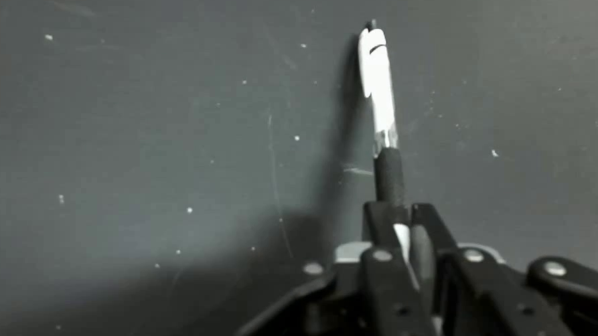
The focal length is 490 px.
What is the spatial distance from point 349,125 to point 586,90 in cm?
23.1

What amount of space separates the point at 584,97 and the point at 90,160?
335 millimetres

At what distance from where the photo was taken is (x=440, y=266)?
135 mm

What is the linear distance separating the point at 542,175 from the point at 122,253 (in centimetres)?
24.4

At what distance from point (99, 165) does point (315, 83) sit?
9.9 cm

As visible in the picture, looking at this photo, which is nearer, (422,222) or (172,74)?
(422,222)

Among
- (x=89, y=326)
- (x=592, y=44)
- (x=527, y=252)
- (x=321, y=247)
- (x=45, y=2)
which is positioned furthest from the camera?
(x=592, y=44)

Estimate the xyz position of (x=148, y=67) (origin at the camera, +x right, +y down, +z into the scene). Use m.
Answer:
(-0.054, -0.036, 0.178)

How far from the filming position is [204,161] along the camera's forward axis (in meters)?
0.178

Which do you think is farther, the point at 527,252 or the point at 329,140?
the point at 527,252

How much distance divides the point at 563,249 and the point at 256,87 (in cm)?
20.5

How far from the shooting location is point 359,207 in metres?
0.210

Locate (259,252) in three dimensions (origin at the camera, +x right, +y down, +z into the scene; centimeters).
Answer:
(-1.4, 3.1, 17.8)

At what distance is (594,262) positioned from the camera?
0.294 meters

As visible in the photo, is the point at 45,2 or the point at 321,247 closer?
the point at 45,2

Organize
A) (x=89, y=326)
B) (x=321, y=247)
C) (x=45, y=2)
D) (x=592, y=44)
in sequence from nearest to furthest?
(x=89, y=326) → (x=45, y=2) → (x=321, y=247) → (x=592, y=44)

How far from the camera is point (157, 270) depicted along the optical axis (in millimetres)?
158

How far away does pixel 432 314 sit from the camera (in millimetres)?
137

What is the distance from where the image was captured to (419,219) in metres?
0.157

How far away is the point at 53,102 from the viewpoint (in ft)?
0.518

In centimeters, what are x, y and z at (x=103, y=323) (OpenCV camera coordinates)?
(-5.7, 4.6, 14.5)

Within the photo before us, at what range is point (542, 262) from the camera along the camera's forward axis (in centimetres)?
12.3
